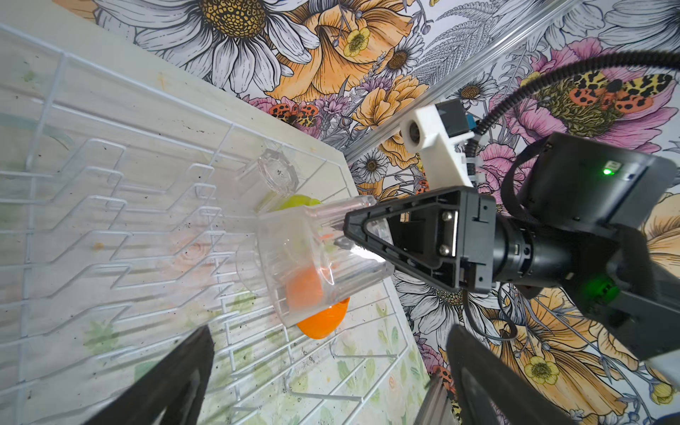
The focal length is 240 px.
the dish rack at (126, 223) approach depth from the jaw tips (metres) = 0.166
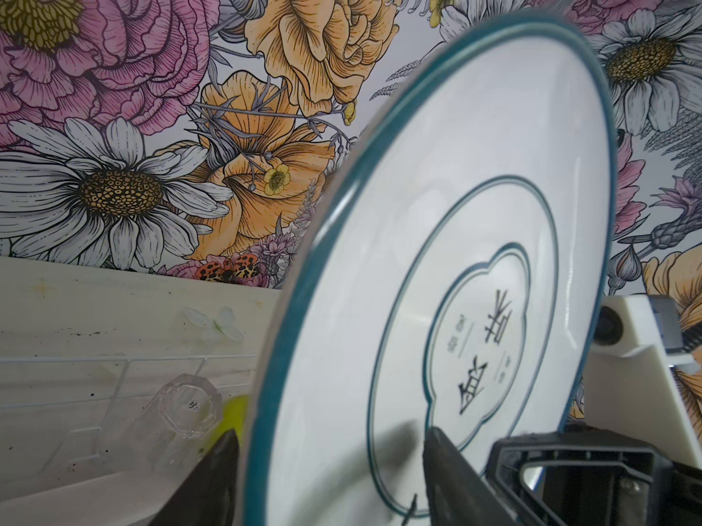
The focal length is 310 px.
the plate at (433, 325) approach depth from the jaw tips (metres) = 0.015
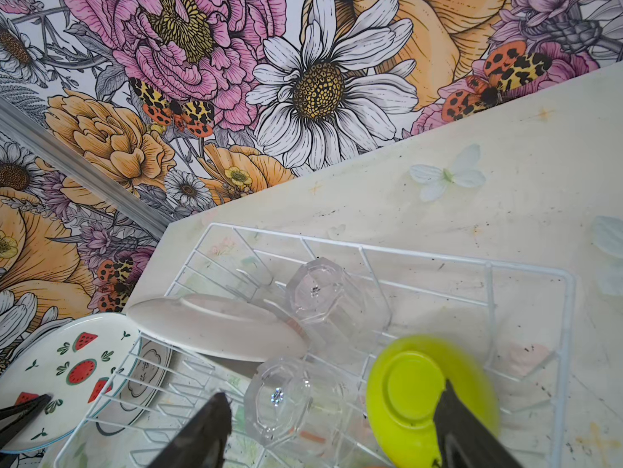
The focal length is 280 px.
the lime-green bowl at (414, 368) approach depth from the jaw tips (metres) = 0.097
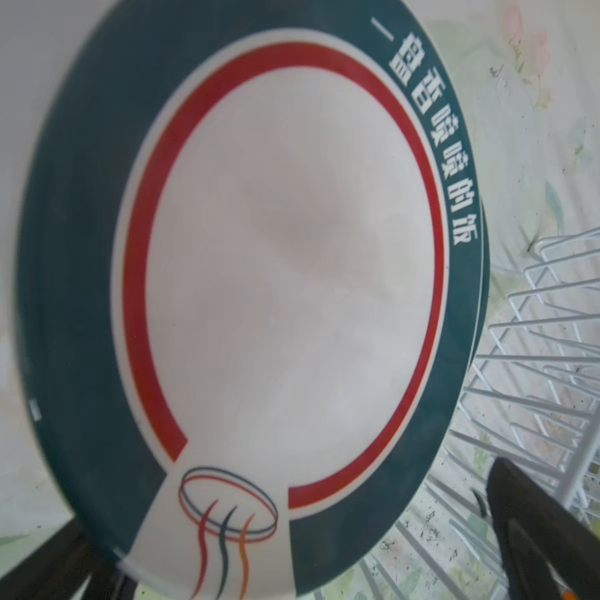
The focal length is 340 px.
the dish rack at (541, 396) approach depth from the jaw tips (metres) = 0.174
